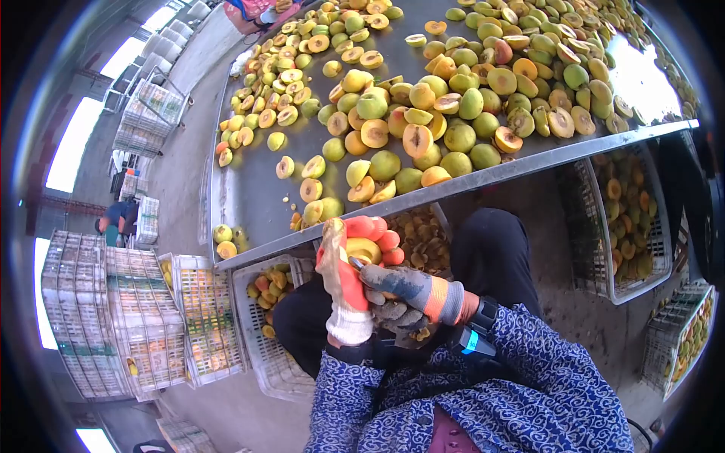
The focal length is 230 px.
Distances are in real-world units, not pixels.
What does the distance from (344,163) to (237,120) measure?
46.7cm

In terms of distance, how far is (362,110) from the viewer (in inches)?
16.87

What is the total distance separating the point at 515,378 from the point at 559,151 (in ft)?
1.28

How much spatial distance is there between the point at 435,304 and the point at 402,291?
0.05m

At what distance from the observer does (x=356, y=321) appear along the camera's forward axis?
310mm

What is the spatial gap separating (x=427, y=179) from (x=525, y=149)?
219 mm

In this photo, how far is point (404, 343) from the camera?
788 millimetres

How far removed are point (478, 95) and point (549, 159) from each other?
0.572 feet

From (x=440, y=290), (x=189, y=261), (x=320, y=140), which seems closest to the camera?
(x=440, y=290)

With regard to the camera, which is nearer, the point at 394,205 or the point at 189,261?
the point at 394,205

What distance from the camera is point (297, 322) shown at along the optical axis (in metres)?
0.45

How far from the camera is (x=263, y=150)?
63.8cm

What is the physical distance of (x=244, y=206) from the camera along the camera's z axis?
2.046ft

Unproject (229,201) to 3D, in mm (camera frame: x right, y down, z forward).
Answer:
(-466, -107, 664)

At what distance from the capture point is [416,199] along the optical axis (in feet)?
1.26

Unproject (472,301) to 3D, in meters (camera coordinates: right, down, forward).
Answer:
(0.136, 0.091, 0.280)

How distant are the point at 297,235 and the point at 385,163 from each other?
23.2 centimetres

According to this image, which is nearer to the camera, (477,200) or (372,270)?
(372,270)

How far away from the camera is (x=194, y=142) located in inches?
59.82

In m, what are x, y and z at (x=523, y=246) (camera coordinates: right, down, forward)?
(0.226, 0.020, 0.293)

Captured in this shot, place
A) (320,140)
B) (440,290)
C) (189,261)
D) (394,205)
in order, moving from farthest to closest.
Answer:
(189,261), (320,140), (394,205), (440,290)

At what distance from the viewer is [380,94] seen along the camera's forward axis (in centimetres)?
41.9

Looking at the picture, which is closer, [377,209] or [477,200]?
[377,209]
